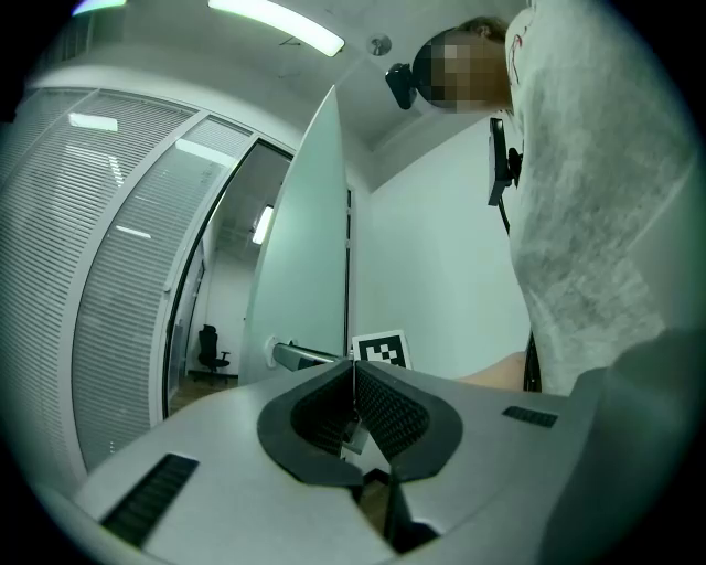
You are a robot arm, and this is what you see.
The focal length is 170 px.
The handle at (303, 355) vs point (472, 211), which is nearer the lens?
handle at (303, 355)
